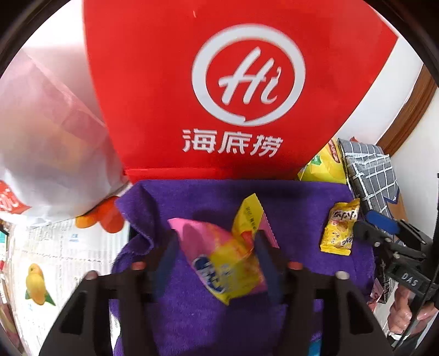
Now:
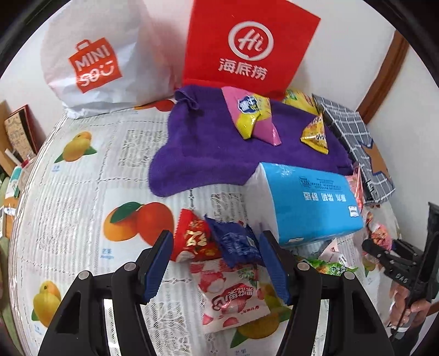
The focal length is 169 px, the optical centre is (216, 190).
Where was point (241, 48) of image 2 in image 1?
[226, 101]
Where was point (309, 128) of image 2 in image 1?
[335, 226]
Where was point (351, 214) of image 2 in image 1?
out of view
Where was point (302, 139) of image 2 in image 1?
[323, 246]
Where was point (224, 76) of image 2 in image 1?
[198, 159]
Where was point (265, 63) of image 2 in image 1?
[279, 127]
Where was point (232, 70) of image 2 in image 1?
[210, 148]
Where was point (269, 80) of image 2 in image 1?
[284, 154]
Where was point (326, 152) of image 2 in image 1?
[347, 254]
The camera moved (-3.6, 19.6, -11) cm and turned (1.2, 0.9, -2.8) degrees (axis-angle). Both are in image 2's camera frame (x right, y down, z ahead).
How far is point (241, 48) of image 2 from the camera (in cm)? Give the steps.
In image 1: (226, 101)
Lens distortion: too large to triangulate
Depth ≈ 22.4 cm
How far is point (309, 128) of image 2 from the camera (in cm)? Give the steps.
In image 1: (335, 226)
Lens distortion: too large to triangulate
Depth ≈ 30.7 cm
